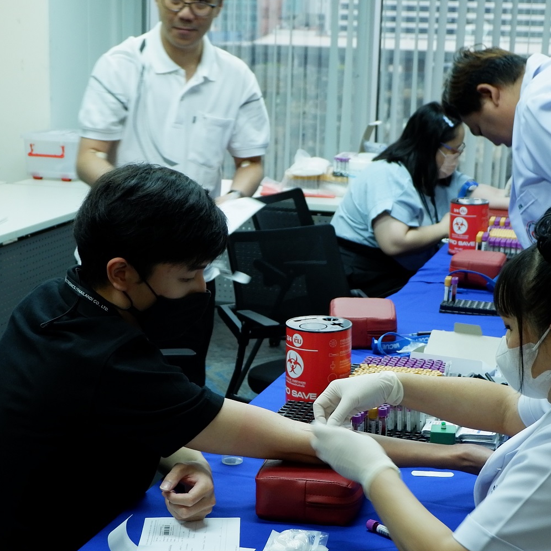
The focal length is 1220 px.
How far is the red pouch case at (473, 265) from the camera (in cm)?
365.6
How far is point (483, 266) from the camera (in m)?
3.619
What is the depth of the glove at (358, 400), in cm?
193.0
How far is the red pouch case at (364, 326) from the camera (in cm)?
287.0
